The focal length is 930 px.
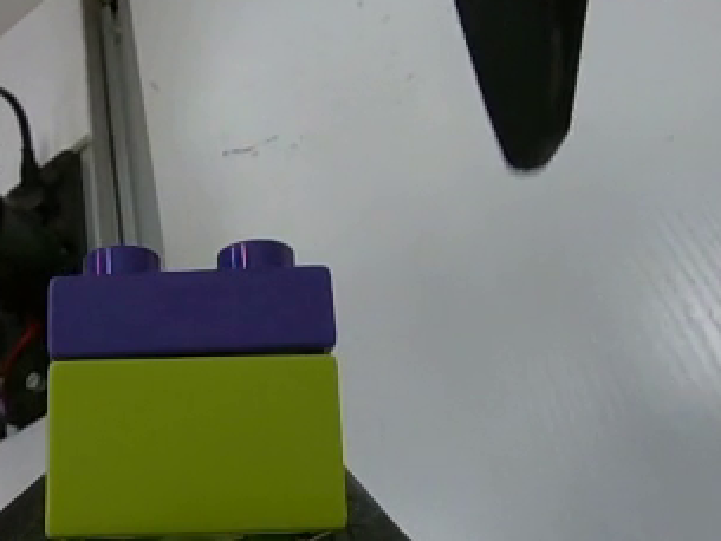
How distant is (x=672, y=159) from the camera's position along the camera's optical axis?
0.403 metres

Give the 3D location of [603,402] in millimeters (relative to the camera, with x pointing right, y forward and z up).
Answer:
(92, 367, -51)

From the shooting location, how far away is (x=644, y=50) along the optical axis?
0.437m

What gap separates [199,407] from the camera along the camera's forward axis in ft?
0.321

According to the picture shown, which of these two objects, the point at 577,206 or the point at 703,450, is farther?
the point at 577,206

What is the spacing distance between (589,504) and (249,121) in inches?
12.35

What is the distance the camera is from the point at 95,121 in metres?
0.640

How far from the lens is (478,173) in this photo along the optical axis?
45.2cm

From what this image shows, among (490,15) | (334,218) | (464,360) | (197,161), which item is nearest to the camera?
(490,15)

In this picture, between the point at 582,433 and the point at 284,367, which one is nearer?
the point at 284,367

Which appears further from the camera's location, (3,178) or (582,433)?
(3,178)

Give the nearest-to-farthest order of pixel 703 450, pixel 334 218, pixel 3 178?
pixel 703 450
pixel 334 218
pixel 3 178

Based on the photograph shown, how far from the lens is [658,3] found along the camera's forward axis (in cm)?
44.5

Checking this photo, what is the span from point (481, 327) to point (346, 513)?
12.52 inches

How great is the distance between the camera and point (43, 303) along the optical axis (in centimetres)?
56.2

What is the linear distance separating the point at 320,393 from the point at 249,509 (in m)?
0.015

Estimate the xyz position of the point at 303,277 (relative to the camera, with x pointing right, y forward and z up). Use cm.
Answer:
(-0.7, 10.5, -0.1)

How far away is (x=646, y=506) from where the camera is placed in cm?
33.9

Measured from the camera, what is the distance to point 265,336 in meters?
0.102

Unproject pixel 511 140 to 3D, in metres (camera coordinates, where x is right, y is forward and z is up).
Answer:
(0.023, 0.149, 0.020)

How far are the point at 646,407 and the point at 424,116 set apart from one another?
0.197 m

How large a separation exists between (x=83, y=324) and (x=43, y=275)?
486 millimetres

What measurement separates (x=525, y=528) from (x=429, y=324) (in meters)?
0.105
